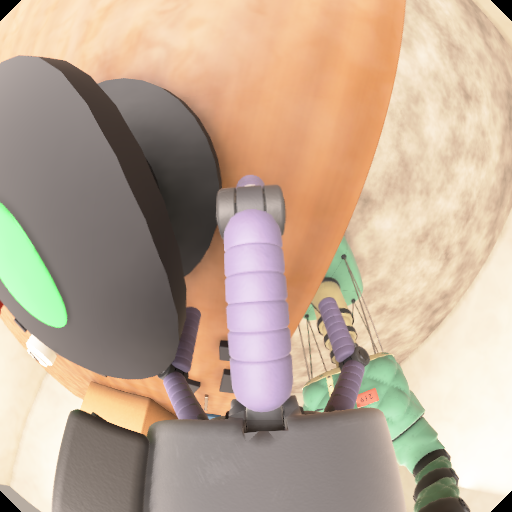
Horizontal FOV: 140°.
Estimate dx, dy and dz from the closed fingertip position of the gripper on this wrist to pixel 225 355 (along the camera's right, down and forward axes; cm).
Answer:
(-3.9, 11.1, 10.8)

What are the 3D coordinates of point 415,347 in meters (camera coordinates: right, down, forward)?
(2.066, 1.185, 1.976)

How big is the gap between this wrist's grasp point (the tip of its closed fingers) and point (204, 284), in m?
0.077

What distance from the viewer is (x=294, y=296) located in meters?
0.199

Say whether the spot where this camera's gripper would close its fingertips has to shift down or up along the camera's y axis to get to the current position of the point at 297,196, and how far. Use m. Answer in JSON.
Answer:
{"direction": "up", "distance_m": 0.057}

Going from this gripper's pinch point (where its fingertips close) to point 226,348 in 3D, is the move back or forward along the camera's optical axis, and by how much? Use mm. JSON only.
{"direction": "forward", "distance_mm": 98}

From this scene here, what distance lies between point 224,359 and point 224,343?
31mm

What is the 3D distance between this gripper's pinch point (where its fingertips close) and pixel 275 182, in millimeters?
67

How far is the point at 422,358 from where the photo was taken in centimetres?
183.9

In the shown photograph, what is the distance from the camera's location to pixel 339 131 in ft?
0.385

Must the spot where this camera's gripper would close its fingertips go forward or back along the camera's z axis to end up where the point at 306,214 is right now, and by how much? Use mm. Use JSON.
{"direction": "forward", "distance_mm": 20}

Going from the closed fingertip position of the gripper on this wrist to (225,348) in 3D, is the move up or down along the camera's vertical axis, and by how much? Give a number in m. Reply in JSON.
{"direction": "down", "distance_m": 0.096}

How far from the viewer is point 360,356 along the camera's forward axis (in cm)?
10.2

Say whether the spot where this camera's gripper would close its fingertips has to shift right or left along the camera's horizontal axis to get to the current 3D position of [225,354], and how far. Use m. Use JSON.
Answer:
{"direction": "left", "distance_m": 0.039}

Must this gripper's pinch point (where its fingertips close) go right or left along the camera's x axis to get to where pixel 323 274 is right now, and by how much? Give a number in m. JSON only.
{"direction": "right", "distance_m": 0.061}

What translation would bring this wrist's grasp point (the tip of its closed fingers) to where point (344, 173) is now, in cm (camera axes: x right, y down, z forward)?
(6.3, -7.3, 0.2)

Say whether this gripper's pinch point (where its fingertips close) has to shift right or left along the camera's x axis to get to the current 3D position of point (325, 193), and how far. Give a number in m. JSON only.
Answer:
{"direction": "right", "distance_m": 0.050}

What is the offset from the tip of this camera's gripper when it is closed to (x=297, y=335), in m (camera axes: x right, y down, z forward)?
(0.342, 0.643, 1.490)
